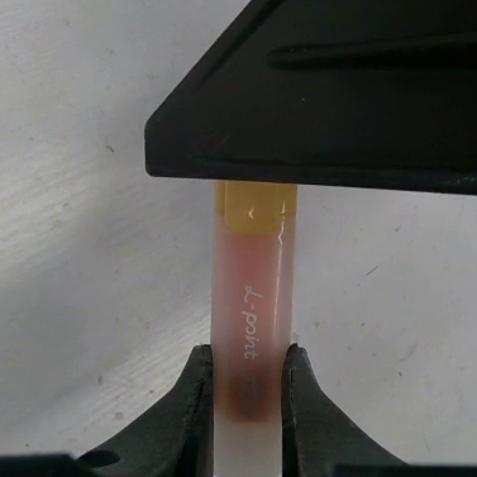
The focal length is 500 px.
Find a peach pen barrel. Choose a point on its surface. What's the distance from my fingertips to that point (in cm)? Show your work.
Where the fingertips would meet: at (257, 351), depth ≈ 14.8 cm
Peach pen barrel: at (256, 214), depth ≈ 13.2 cm
Ahead = object depth − fingertip depth = 13.2 − 14.8 = -1.6 cm
Right of the fingertips ≈ 0.0 cm
Down from the fingertips ≈ -3.9 cm
Distance = √(ahead² + right² + down²) = √((-1.6)² + 0.0² + (-3.9)²) = 4.2 cm
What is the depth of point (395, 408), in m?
0.298
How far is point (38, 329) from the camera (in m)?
0.208
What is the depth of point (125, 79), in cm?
22.5
